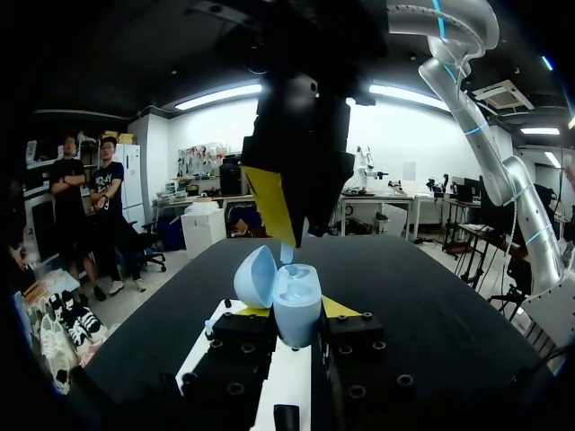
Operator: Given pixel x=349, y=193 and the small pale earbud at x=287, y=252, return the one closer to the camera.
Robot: The nearer one is the small pale earbud at x=287, y=252.
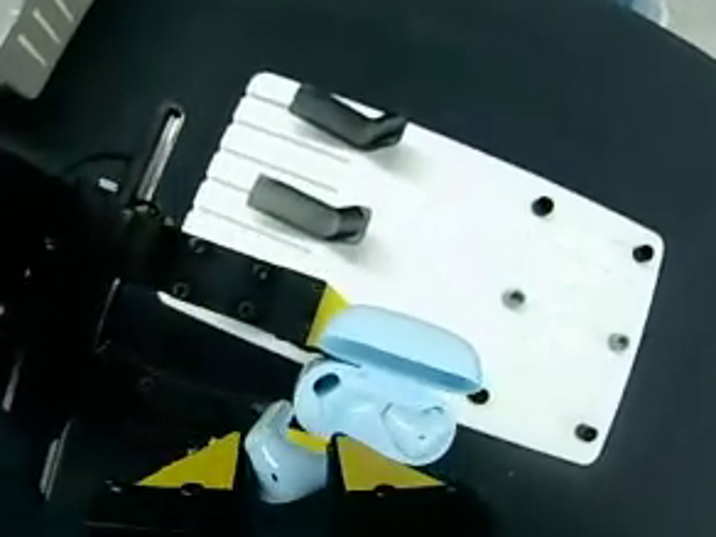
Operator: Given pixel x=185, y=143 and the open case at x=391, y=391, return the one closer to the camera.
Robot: The nearer one is the open case at x=391, y=391.
